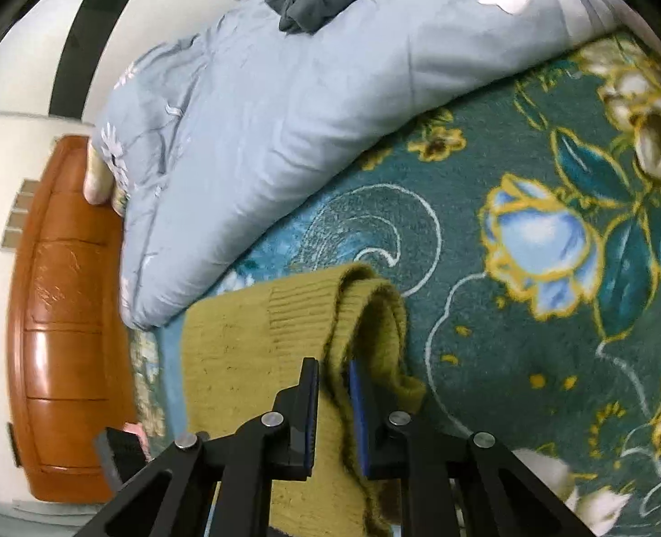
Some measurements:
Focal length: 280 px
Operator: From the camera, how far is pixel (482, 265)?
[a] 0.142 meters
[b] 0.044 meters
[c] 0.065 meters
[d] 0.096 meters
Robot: [a] 0.142 meters
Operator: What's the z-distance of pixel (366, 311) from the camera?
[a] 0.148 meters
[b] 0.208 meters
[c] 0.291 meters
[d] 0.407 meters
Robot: [a] 0.148 meters
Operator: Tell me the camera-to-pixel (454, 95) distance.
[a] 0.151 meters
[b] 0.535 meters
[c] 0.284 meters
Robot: [a] 0.151 meters
